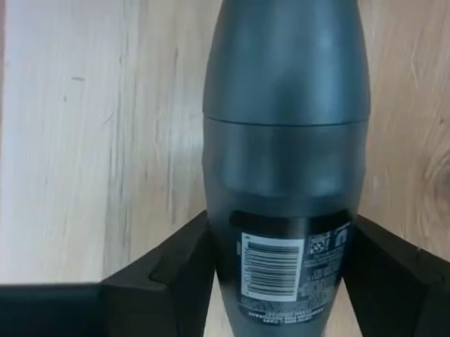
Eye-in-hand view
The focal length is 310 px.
Prompt: i need the depth for the barcode label
Report lengths in cm. Tell me briefly.
Response: In this image, the depth of the barcode label is roughly 7.7 cm.

Prompt: Judging by the image, how wide do you think the barcode label is? Report lengths in cm. Tell me briefly.
Response: From the image, the width of the barcode label is estimated at 1.6 cm.

